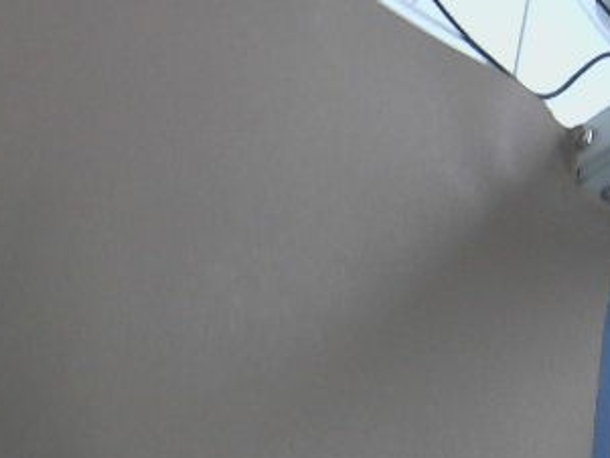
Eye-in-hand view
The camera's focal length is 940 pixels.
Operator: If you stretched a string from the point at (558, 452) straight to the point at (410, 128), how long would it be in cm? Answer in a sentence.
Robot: Between the point at (558, 452) and the point at (410, 128), the distance is 13.2 cm.
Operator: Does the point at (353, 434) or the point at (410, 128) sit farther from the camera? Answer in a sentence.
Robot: Out of the point at (353, 434) and the point at (410, 128), the one further from the camera is the point at (410, 128).
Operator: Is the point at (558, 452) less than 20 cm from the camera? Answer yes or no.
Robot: No.
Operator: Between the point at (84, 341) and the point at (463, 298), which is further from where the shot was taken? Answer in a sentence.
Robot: Given the point at (463, 298) and the point at (84, 341), the farther one from the lens is the point at (463, 298).
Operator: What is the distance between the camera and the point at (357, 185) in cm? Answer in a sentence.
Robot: Seen from the camera, the point at (357, 185) lies at a depth of 34.6 cm.
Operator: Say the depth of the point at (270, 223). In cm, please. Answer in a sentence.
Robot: The distance between the lens and the point at (270, 223) is 31.6 cm.
